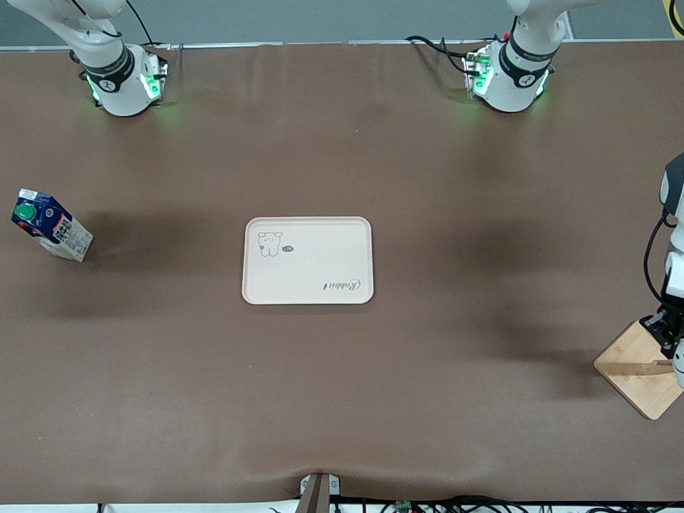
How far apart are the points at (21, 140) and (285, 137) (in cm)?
71.3
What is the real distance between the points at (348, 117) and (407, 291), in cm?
50.0
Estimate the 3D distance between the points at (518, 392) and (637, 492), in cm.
28.4
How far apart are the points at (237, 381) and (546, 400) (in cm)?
66.7
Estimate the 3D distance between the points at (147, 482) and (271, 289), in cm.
47.6
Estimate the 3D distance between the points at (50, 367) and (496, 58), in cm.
129.6
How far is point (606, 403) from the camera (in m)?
1.003
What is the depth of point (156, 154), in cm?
124.3
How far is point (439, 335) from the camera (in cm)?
105.8
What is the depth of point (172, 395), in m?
1.024
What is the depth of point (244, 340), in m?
1.064
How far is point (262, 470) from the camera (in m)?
0.957
